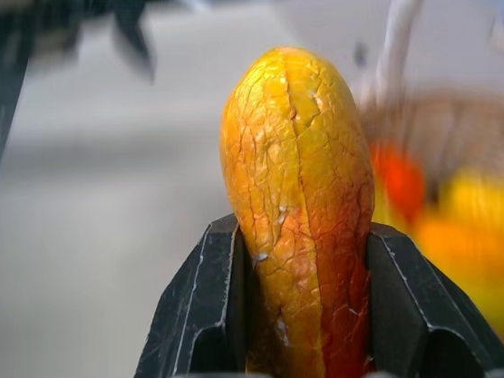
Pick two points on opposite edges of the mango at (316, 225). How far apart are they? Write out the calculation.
Real span ≈ 2.9 cm
Endpoints: (243, 236), (370, 218)
Span in pixels = √((370 − 243)² + (236 − 218)²) = 128 px
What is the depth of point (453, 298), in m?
0.063
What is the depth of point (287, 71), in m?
0.083
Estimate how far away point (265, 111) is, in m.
0.079
